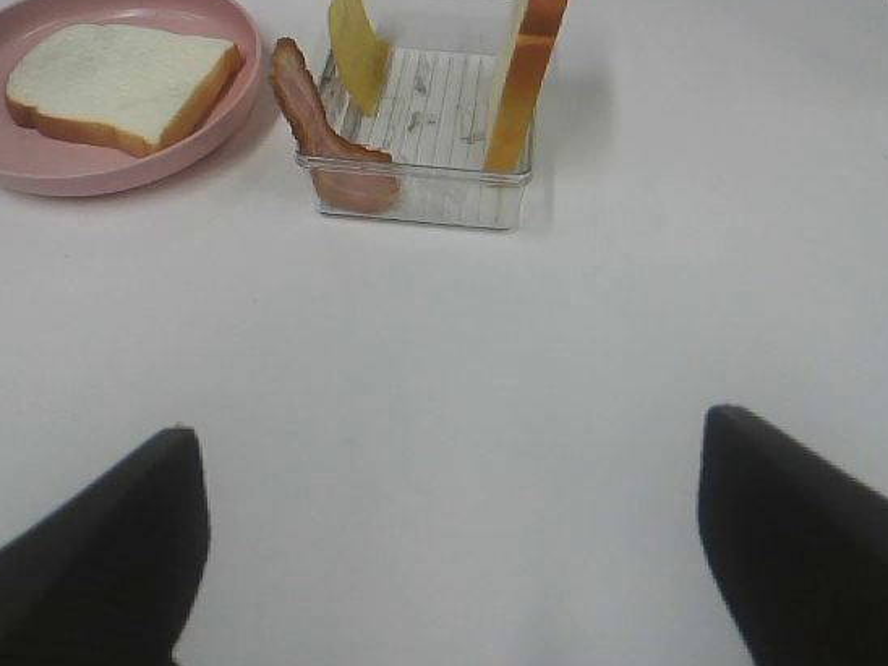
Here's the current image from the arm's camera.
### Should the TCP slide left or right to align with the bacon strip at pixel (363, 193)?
left

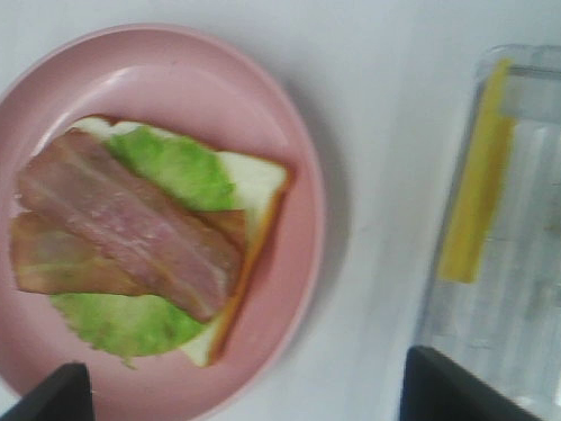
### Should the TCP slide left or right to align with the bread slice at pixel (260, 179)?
right

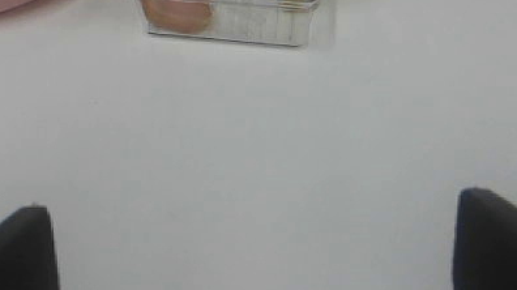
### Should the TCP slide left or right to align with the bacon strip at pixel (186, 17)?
left

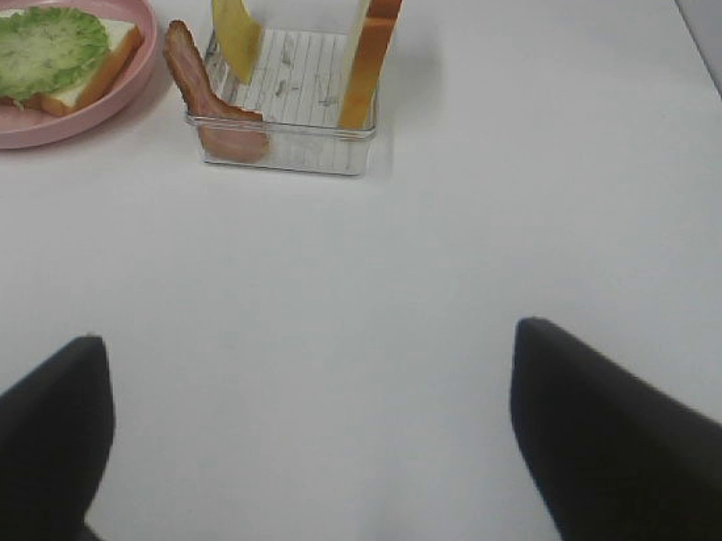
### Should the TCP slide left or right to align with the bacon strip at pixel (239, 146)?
left

